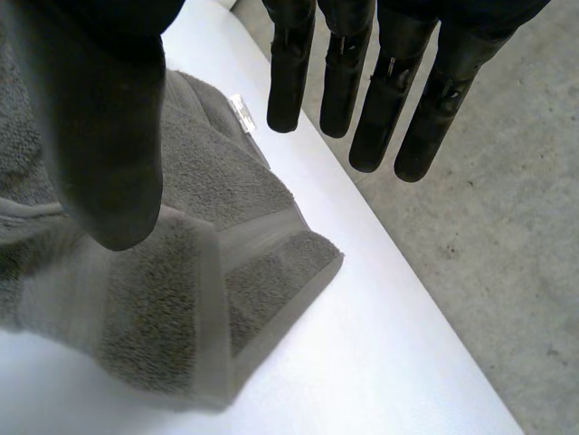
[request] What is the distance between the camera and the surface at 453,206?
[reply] 24.0 inches.
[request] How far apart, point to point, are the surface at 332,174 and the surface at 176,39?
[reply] 13.2 inches.
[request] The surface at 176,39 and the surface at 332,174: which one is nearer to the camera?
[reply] The surface at 176,39.
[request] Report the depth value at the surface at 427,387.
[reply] 16.5 inches.
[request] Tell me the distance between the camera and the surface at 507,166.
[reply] 22.2 inches.
